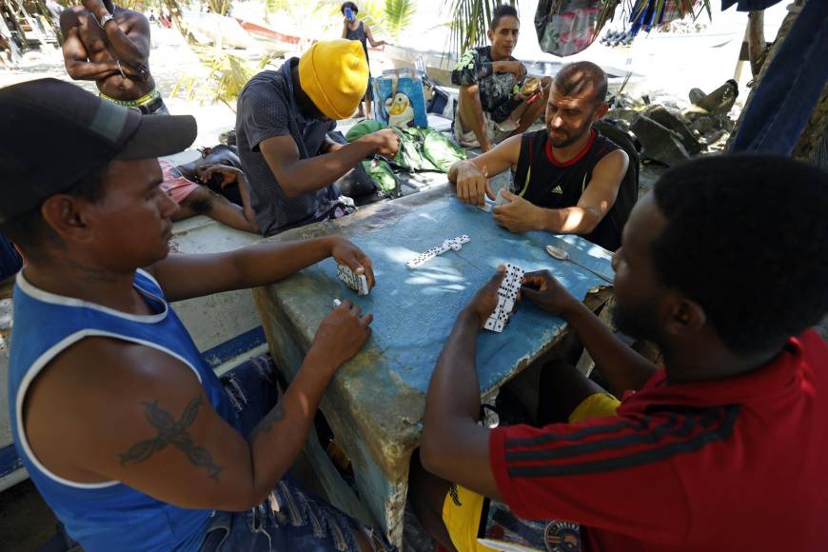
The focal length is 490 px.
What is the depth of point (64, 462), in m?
0.888
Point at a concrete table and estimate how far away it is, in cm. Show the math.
Location: (411, 328)
Opposite edges: (314, 460), (500, 228)
Size in pixels = sqrt((500 - 314)^2 + (460 - 228)^2) = 297 px
Actual size ≈ 76.0 cm
Depth = focal length * actual size / size in pixels = 490 * 76.0 / 297 = 125.4 cm
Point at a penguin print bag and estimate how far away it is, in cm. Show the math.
Location: (400, 99)
Opposite edges: (387, 69), (412, 126)
Size in pixels = sqrt((412 - 387)^2 + (126 - 69)^2) = 62 px
Actual size ≈ 39.6 cm
Depth = focal length * actual size / size in pixels = 490 * 39.6 / 62 = 313.0 cm
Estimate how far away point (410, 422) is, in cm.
101.5
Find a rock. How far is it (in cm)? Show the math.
Location: (675, 127)
Opposite edges: (651, 106), (700, 150)
Size in pixels = sqrt((700 - 651)^2 + (150 - 106)^2) = 66 px
Actual size ≈ 46.1 cm
Depth = focal length * actual size / size in pixels = 490 * 46.1 / 66 = 342.3 cm
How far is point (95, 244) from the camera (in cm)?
92.2
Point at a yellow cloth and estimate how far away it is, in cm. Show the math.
Location: (334, 76)
Opposite edges: (332, 40), (336, 119)
Size in pixels = sqrt((336 - 332)^2 + (119 - 40)^2) = 79 px
Actual size ≈ 27.4 cm
Depth = focal length * actual size / size in pixels = 490 * 27.4 / 79 = 169.9 cm
